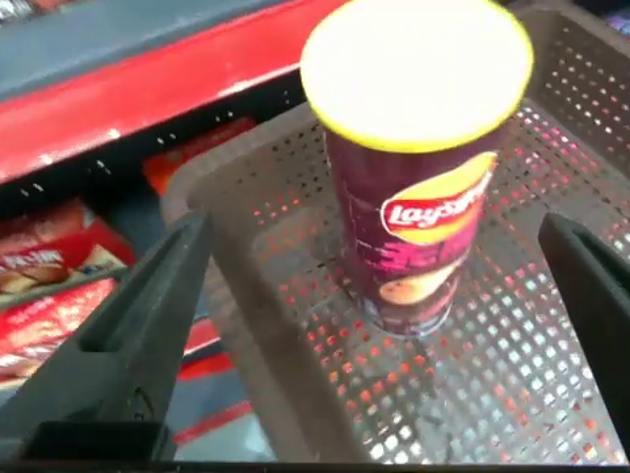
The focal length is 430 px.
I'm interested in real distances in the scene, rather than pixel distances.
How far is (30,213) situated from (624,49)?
66.8 cm

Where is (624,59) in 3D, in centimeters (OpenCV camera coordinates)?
(22.5, -12.9, 29.2)

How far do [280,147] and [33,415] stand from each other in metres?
0.25

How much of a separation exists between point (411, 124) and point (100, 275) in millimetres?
634

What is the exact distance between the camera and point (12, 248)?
0.56 metres

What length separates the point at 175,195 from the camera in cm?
28.3

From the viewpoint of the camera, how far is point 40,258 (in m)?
0.58

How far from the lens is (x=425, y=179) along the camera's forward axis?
12.0 centimetres

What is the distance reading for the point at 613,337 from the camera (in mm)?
84

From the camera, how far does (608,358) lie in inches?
3.37

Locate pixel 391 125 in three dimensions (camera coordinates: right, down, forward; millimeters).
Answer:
(20, -28, 109)

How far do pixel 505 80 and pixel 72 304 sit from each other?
1.750 ft

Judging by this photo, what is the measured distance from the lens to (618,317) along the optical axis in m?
0.08

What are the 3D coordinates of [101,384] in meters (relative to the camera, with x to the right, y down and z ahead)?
(-0.034, 0.024, 0.071)

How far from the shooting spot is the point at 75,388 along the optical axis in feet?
0.23

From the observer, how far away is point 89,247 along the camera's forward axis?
23.29 inches
